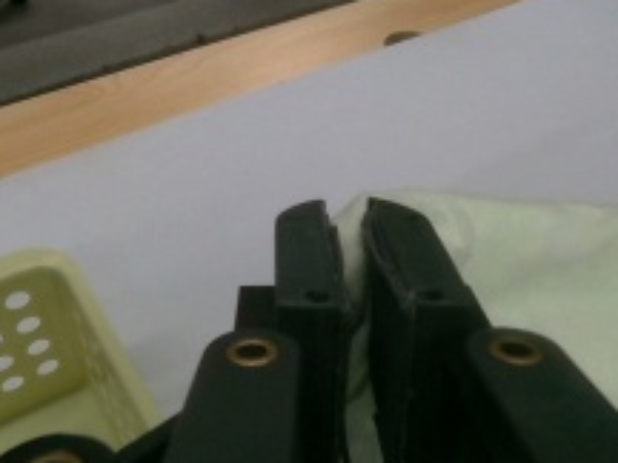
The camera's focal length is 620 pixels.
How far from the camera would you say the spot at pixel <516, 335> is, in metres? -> Somewhere near 0.073 m.
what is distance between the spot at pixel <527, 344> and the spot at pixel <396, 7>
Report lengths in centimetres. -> That's roughly 55.4 cm.
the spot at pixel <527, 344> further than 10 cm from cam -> no
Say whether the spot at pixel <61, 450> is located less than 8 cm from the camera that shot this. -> yes
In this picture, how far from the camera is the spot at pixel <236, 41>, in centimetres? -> Roughly 51.5 cm from the viewpoint.
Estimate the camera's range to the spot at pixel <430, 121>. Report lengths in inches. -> I'd estimate 17.1 in.
